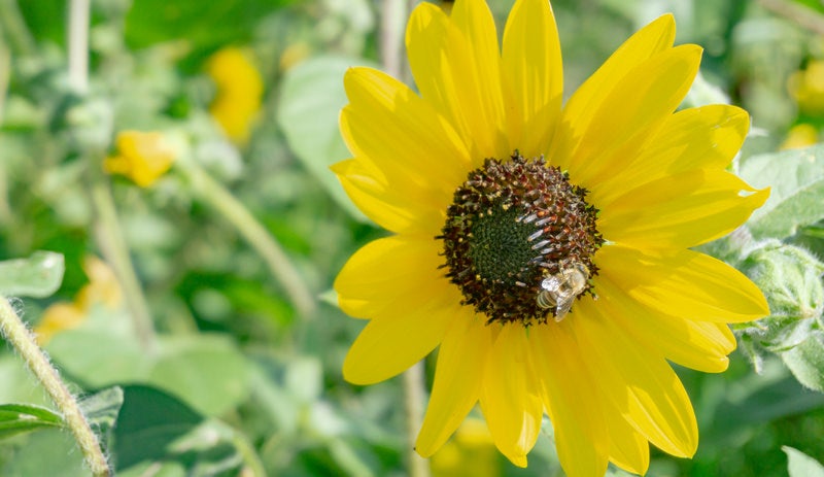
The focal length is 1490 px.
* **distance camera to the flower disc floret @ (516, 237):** 33 cm
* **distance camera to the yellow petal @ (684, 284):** 30 cm
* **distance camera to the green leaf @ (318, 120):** 38 cm
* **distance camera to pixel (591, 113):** 31 cm
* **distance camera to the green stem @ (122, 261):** 45 cm
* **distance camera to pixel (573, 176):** 33 cm
